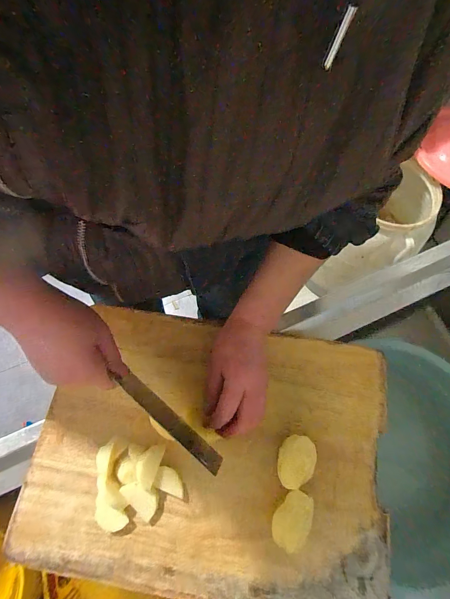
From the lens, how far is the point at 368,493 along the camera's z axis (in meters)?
0.380

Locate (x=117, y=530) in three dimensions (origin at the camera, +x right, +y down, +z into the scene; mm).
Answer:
(-124, 268, 367)

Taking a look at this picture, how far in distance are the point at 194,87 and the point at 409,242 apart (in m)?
0.853

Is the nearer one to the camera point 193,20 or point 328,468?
point 193,20

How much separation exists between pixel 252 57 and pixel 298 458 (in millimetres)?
401

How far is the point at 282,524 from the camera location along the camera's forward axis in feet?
1.169

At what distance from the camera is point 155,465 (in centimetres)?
37.8

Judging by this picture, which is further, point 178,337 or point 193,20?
point 178,337

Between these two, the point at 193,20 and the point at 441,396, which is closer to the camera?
the point at 193,20

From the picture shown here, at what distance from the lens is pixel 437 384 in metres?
0.591

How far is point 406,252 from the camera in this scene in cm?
87.4

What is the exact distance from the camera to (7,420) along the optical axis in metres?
1.249

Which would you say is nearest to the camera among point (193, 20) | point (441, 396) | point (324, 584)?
point (193, 20)

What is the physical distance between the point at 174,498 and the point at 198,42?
1.515 feet

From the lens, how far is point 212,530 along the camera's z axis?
14.69 inches

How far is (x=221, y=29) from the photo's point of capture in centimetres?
20.2

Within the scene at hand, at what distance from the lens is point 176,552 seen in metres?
0.365

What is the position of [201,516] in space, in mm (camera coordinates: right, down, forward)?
(-28, 262, 377)

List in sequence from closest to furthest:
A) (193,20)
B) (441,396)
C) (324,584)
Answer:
(193,20) → (324,584) → (441,396)

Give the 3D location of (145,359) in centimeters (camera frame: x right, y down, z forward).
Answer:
(-11.0, 8.2, 42.6)

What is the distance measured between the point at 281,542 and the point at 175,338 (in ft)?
0.892

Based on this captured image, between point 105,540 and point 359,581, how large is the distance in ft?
0.973

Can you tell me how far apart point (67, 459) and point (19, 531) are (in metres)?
0.088
